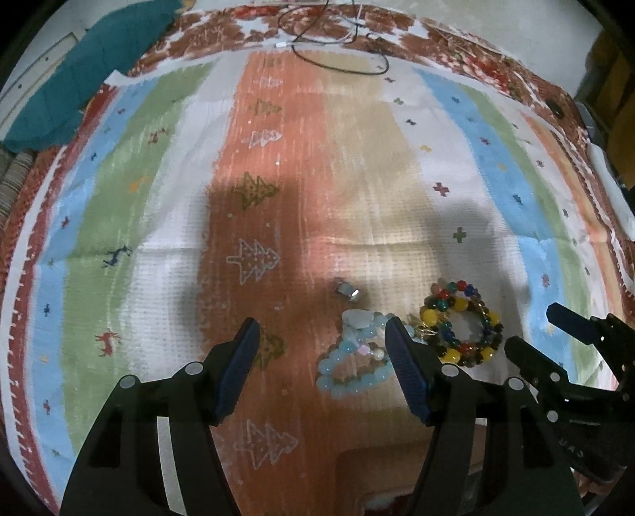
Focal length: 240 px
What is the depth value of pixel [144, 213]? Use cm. 18.5cm, roughly.
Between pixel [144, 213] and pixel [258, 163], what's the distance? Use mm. Approximately 123mm.
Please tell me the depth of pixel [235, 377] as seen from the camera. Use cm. 7.5cm from the camera.
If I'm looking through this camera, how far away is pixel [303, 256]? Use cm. It's about 18.8cm away.
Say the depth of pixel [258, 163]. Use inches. Depth: 8.5in.
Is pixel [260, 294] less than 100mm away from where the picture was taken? no
